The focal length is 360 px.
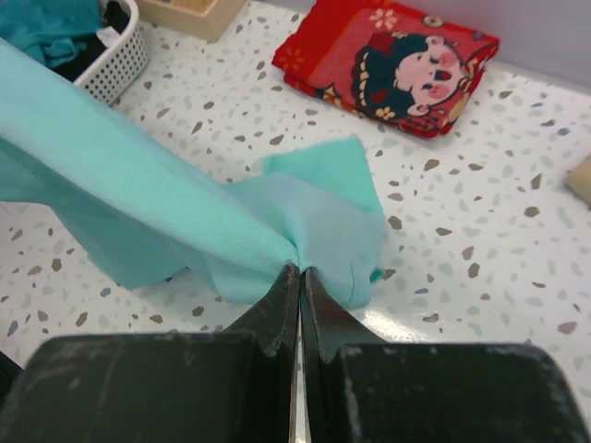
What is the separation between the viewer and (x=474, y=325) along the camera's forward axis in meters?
0.425

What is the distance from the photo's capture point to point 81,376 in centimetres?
3.1

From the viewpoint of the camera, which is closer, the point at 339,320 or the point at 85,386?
the point at 85,386

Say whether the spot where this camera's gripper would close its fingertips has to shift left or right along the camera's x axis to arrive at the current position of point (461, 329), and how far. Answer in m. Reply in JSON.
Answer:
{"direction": "right", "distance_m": 0.188}

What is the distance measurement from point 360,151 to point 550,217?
0.855ft

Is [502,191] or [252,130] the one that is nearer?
[502,191]

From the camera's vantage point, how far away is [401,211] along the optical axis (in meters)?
0.487

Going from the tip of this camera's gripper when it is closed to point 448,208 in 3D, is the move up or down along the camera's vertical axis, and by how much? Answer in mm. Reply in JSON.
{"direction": "up", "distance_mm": 43}

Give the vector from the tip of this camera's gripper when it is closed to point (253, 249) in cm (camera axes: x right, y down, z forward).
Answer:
(-2.1, -0.8, 1.8)

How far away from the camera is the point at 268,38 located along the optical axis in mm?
631

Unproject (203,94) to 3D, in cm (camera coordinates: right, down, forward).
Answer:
(-16.6, -22.2, 60.4)

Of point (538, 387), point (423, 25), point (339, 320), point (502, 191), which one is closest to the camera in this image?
point (538, 387)

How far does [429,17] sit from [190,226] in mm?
558

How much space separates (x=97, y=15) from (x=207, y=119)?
30.0 centimetres

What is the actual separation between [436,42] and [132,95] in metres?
0.501

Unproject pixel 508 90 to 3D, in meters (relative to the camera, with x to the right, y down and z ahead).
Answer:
(0.304, -0.202, 0.532)

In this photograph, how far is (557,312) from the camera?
16.47 inches

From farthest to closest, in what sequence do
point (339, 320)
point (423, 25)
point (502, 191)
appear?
point (423, 25), point (502, 191), point (339, 320)

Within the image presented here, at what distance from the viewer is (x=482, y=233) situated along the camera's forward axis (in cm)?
46.2

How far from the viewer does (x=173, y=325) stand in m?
0.471

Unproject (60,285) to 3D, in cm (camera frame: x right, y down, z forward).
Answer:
(-34.5, 8.3, 51.1)

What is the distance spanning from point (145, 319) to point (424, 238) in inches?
15.00

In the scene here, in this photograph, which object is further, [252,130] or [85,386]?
[252,130]

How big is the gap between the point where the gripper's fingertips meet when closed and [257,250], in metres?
0.028

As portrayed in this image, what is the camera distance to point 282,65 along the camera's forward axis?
55.6 centimetres

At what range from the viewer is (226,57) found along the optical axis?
0.628m

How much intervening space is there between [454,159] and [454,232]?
0.357 feet
